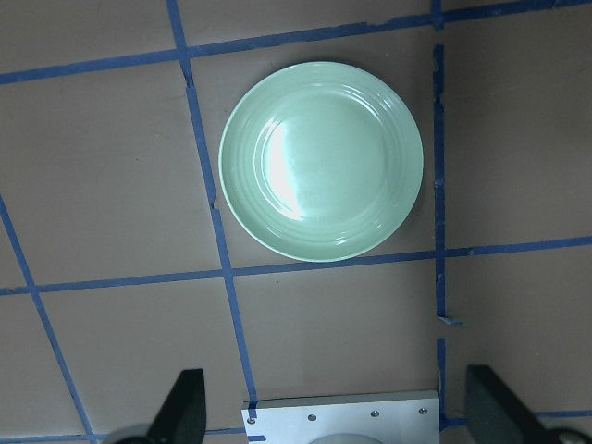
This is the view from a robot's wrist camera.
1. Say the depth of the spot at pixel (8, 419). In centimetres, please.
It's roughly 59.7 cm from the lens.
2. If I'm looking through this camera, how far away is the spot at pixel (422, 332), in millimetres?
It's roughly 508 mm from the lens.
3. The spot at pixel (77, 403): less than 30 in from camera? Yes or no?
yes
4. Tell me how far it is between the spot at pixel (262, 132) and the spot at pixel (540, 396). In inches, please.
Close to 18.5 in.
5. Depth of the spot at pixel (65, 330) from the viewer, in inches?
Approximately 21.1 in.
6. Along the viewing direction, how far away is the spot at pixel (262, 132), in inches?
The depth is 16.8 in.
